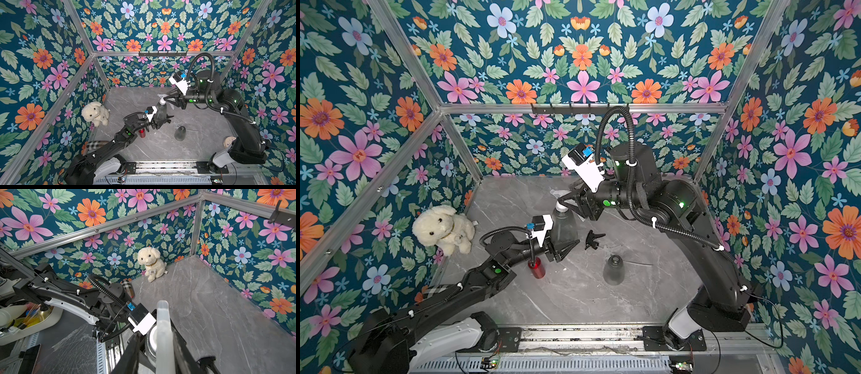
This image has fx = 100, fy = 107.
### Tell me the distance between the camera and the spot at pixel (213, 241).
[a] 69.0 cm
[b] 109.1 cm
a

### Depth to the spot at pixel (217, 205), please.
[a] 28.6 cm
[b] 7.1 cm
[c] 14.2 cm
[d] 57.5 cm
d

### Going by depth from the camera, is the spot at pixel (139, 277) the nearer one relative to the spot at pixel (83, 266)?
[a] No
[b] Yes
a

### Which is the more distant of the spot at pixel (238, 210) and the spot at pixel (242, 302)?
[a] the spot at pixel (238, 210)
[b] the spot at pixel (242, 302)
b

